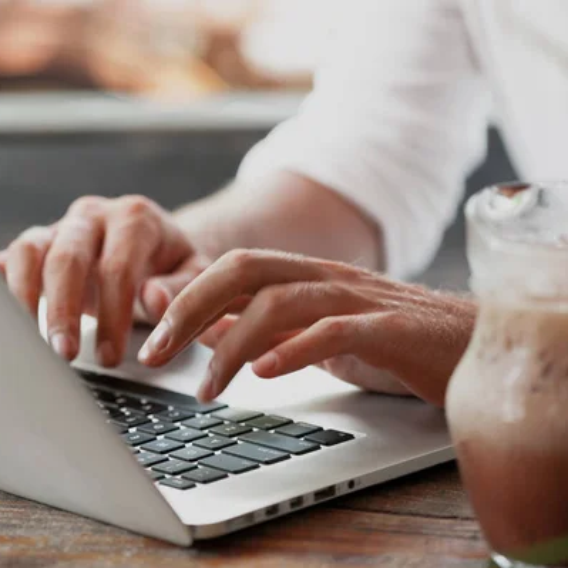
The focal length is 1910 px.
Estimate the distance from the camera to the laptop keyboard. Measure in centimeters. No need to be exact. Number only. 94
